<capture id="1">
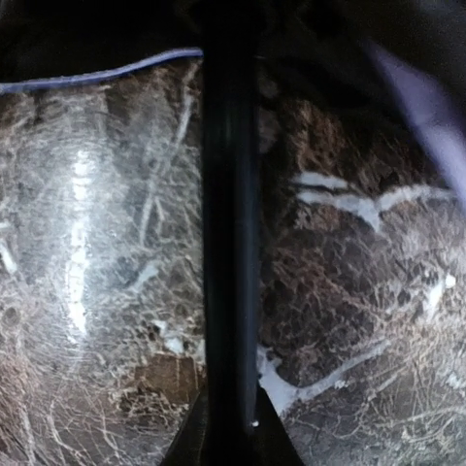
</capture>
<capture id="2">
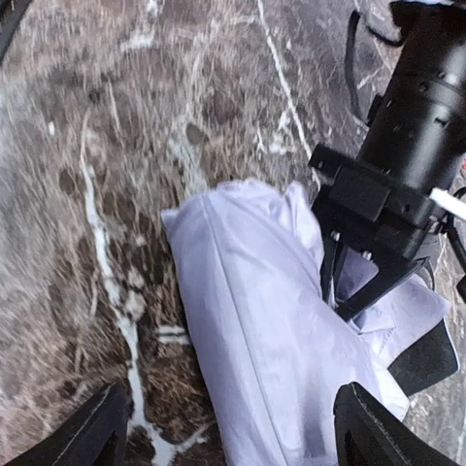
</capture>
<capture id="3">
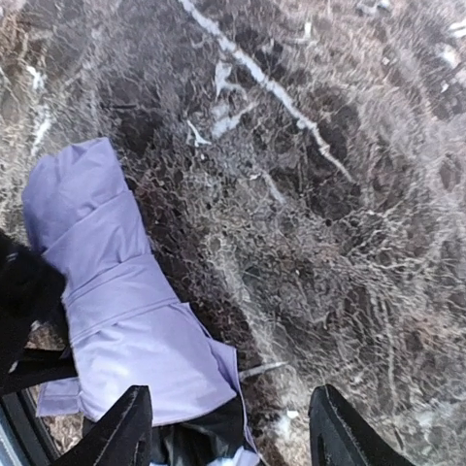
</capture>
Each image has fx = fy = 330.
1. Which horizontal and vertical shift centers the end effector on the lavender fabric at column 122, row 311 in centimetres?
The offset is 4.2 centimetres left and 0.7 centimetres up.
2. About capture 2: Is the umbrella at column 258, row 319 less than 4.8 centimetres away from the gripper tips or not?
yep
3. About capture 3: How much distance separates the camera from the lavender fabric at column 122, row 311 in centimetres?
It's about 12.3 centimetres away.
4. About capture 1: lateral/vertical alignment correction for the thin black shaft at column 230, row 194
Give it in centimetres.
I'd say 0.0 centimetres left and 5.9 centimetres up.
